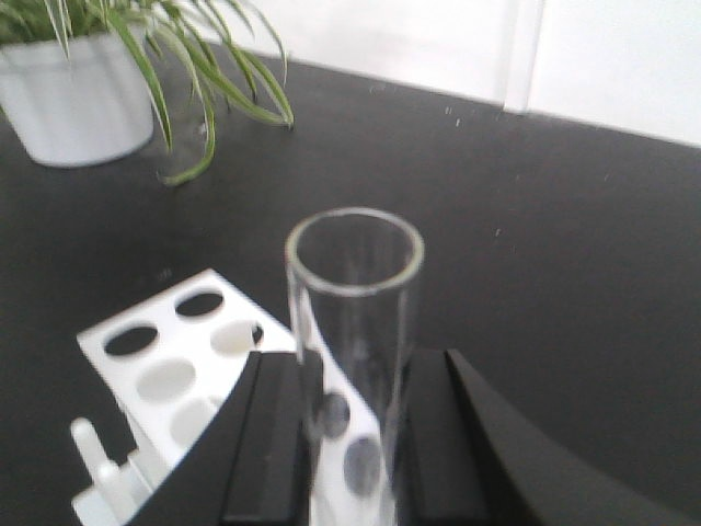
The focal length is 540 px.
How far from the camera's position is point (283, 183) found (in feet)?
1.845

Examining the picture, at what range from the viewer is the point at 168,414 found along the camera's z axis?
207 mm

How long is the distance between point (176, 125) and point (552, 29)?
46.8cm

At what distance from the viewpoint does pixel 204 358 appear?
228mm

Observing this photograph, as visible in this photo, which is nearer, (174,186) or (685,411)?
(685,411)

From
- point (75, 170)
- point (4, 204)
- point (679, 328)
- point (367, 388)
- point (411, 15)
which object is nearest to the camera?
point (367, 388)

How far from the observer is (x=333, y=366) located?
8.8 centimetres

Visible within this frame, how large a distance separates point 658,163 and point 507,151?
155 mm

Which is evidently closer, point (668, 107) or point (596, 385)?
point (596, 385)

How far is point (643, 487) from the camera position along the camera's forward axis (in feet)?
0.927

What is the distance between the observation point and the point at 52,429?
1.033 ft

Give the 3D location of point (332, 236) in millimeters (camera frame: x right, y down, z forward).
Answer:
(-3, -2, 101)

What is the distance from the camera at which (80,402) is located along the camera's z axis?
1.085 feet

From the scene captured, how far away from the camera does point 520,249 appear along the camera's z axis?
45.8cm

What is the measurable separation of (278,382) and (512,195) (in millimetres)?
469

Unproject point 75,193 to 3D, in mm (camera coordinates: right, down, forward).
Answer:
(-277, -52, 546)

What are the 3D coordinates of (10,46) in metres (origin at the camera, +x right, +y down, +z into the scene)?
(-0.315, -0.184, 0.503)

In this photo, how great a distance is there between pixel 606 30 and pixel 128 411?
2.017 ft

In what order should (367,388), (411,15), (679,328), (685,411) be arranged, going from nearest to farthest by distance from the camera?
1. (367,388)
2. (685,411)
3. (679,328)
4. (411,15)

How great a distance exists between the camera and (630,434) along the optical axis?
0.308m

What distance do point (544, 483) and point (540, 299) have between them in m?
0.354

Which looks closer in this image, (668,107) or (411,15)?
(668,107)

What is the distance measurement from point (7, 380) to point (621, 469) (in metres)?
0.367
